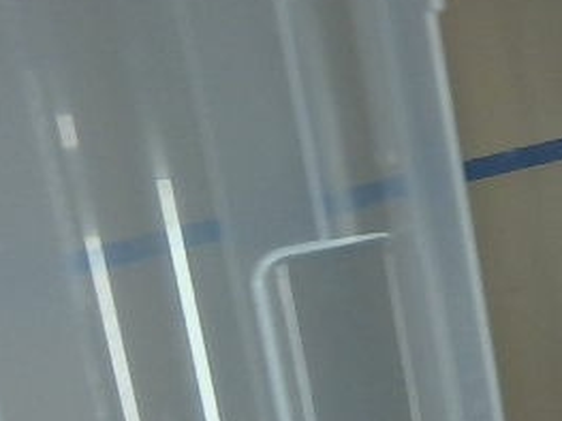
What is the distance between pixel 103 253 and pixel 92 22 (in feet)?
0.313

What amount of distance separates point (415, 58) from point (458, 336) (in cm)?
13.1

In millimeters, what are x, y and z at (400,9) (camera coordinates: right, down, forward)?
(53, -89, 436)

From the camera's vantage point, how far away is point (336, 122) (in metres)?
0.438

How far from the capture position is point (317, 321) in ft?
1.469

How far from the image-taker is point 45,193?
42.1 cm

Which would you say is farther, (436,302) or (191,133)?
(436,302)

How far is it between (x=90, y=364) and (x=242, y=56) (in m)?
0.145

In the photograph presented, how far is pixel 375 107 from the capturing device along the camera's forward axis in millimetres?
440

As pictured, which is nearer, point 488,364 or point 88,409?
point 88,409

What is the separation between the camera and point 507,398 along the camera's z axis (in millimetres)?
469

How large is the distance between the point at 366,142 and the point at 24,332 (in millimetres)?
165

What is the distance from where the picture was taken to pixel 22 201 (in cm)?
42.0

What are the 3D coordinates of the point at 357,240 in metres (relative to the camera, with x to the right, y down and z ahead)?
(0.035, 0.013, 0.446)

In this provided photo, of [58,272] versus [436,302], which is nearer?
[58,272]

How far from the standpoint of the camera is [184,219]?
0.432 m

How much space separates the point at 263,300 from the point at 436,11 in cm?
15.0

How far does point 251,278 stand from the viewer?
1.444 ft

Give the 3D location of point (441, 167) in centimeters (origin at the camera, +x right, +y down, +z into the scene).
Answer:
(7.3, -1.9, 44.8)

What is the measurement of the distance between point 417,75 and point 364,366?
134 millimetres

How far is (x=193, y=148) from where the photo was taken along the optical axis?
1.407 ft
